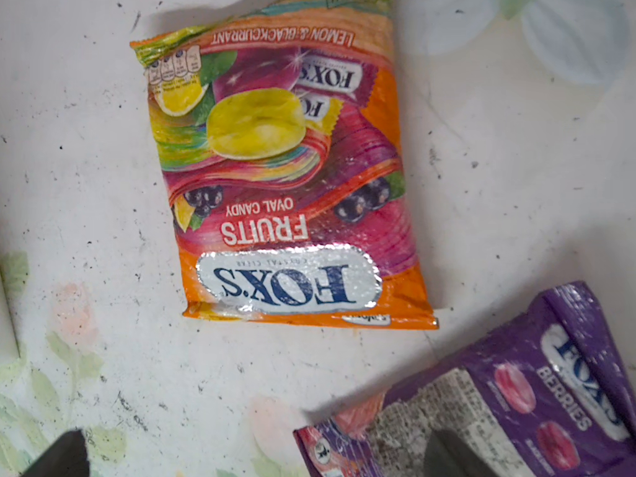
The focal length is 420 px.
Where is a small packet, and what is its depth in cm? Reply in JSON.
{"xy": [274, 112], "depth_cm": 18.5}
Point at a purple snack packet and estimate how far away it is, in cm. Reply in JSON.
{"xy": [534, 397], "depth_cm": 16.3}
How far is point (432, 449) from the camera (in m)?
0.09
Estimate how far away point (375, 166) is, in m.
0.17
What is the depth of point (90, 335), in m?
0.29
